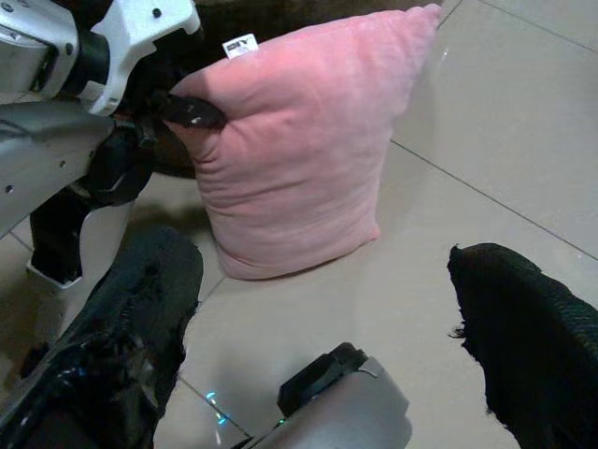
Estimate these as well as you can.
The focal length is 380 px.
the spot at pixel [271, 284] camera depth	58.6 cm
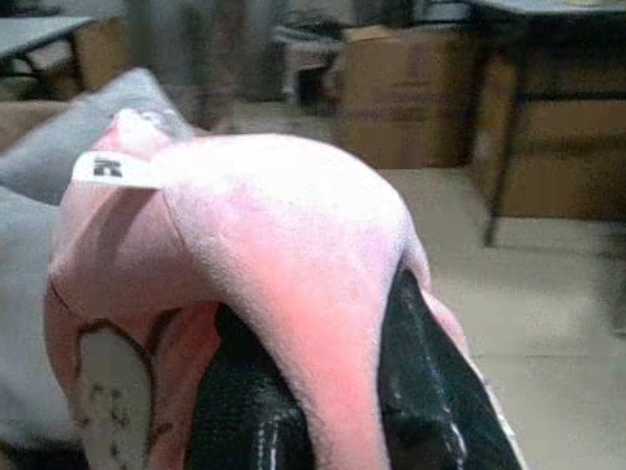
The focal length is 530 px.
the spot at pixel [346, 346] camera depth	6.3 cm
